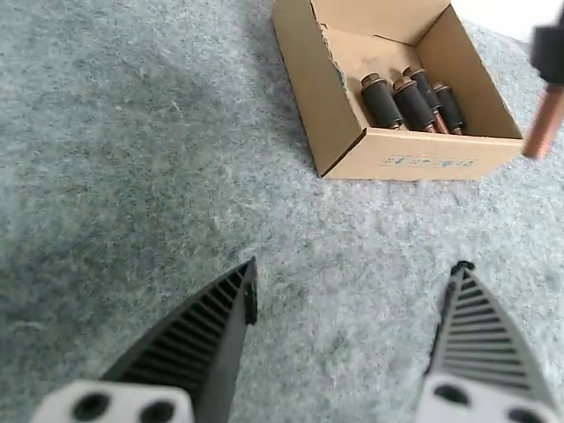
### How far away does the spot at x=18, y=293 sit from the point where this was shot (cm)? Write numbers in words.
sixteen centimetres

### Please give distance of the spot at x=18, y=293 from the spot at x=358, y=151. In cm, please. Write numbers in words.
eighteen centimetres

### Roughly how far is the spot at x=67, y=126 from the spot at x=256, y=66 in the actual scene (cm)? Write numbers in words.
thirteen centimetres

